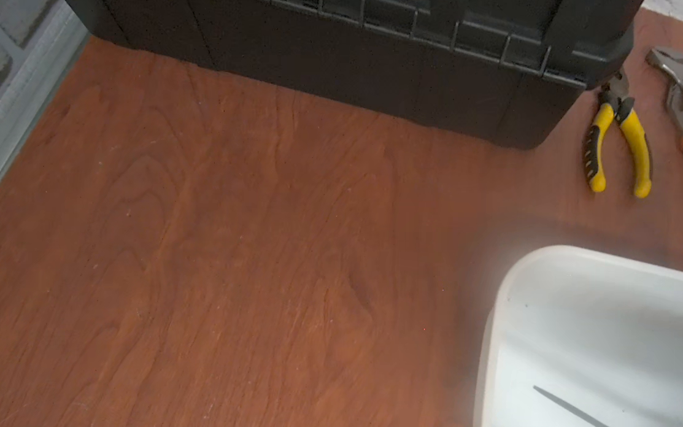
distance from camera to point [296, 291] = 31.3 cm
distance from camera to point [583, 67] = 25.3 cm
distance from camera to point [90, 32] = 42.1 cm
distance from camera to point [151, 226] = 34.1 cm
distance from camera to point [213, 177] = 35.6 cm
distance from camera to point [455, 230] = 32.8 cm
